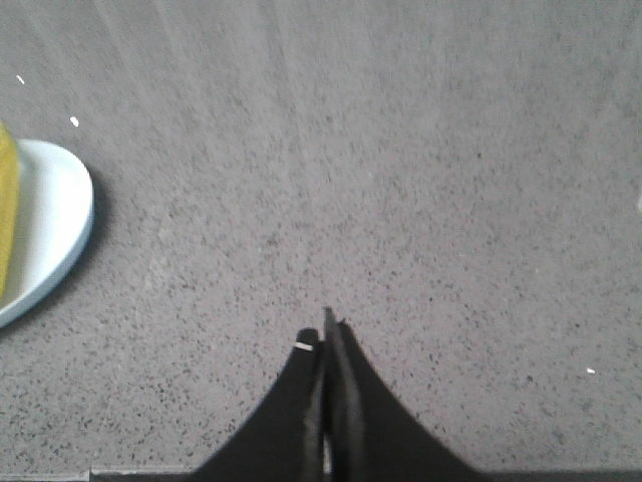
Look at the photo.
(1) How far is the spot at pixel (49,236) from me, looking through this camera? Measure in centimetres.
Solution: about 36.0 centimetres
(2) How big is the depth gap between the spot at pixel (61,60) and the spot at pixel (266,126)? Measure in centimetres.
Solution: about 10.5 centimetres
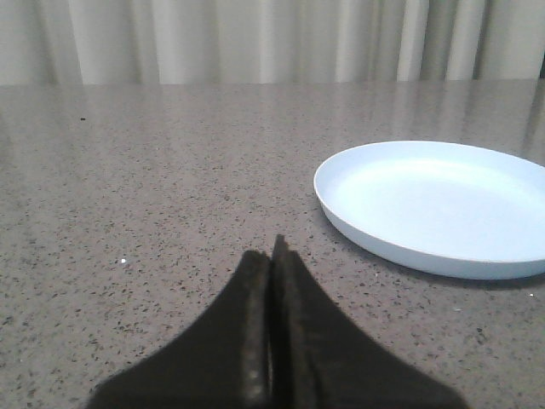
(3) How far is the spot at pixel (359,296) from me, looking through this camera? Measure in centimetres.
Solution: about 22.5 centimetres
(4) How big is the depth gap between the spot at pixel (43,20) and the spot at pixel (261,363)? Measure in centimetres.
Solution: about 64.4 centimetres
